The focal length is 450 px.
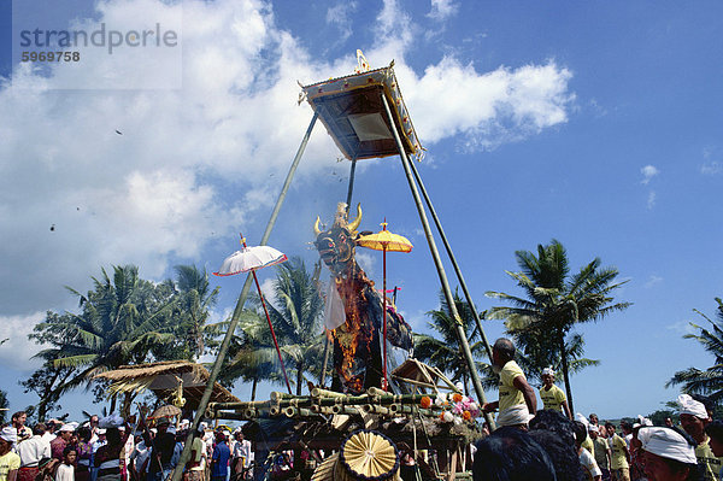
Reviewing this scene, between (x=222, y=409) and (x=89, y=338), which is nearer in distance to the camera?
(x=222, y=409)

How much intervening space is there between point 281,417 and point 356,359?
2.71m

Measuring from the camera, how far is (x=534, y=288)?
2342 centimetres

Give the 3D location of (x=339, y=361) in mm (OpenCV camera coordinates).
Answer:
(-461, 2492, 9320)

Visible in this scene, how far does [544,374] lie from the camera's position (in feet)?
22.8

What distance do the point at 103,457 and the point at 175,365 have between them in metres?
2.48

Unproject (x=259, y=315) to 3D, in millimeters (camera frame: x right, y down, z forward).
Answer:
(-6005, 4406, 26578)

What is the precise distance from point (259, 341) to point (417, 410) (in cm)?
2003

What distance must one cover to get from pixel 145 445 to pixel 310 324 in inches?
649

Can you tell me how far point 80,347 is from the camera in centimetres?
2511

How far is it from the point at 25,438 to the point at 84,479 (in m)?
1.42

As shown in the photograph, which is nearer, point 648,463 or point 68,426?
point 648,463

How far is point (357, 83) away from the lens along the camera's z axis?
9633 millimetres

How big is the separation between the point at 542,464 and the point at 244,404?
17.3ft

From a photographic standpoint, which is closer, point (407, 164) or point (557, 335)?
point (407, 164)

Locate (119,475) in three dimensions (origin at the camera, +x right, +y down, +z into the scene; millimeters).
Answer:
(-3311, 3220, 6176)

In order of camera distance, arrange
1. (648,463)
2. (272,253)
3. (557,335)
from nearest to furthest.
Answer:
(648,463) → (272,253) → (557,335)

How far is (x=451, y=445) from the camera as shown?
686 cm

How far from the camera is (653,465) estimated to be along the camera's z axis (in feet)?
8.77

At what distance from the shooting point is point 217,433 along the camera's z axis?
11102 millimetres

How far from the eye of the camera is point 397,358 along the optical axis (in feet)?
30.9

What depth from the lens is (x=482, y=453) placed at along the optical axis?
2547 millimetres

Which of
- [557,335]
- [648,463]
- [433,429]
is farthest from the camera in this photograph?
[557,335]
